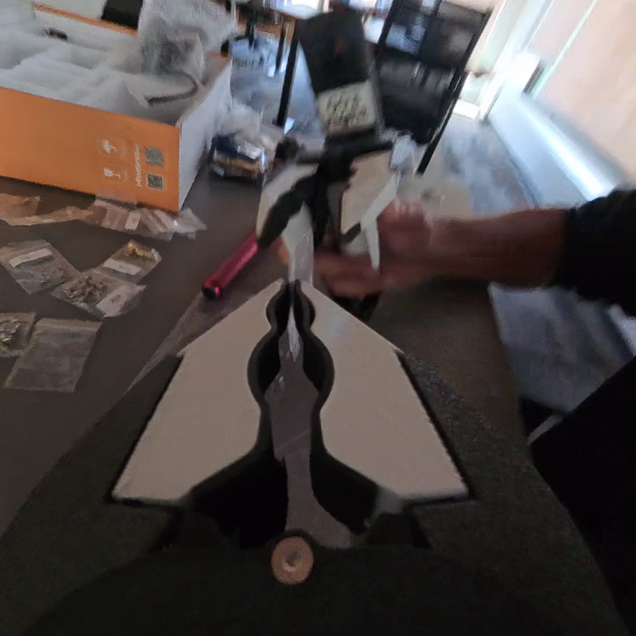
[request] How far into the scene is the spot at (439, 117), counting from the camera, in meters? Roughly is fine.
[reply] 2.05 meters
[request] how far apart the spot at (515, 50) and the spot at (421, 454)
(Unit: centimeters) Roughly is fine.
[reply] 613 centimeters
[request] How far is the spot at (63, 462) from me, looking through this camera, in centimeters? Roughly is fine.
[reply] 7 centimeters
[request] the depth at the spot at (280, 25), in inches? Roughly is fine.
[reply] 136 inches
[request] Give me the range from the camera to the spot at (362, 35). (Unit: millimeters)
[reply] 242 millimeters
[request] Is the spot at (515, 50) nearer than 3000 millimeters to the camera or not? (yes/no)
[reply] no
